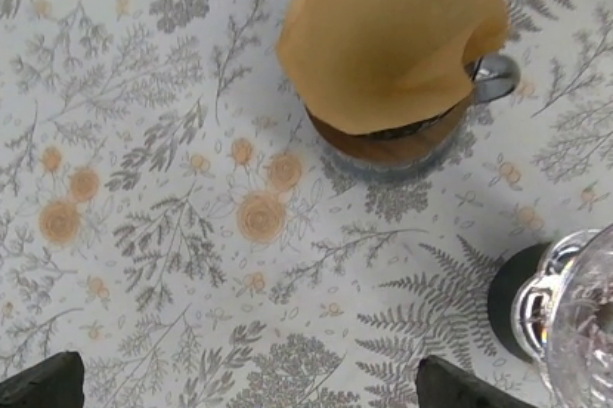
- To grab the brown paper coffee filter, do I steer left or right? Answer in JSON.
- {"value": "right"}
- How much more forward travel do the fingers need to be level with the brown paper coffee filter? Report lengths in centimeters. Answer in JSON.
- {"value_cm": 22.0}
